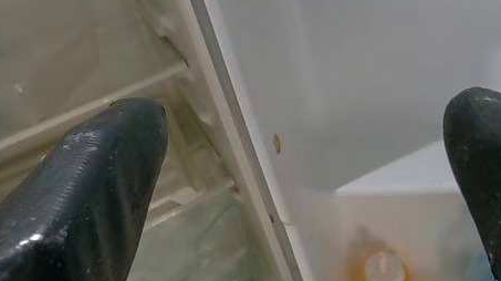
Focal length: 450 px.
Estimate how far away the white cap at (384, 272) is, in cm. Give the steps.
Real span ≈ 3.7 cm
Endpoints: (365, 272), (405, 272)
Span in pixels = 405 − 365 = 40 px
Distance from the camera = focal length × real span / span in pixels = 450 × 3.7 / 40 = 41.6 cm
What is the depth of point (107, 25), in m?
0.562
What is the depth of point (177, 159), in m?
0.580
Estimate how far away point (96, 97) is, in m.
0.460
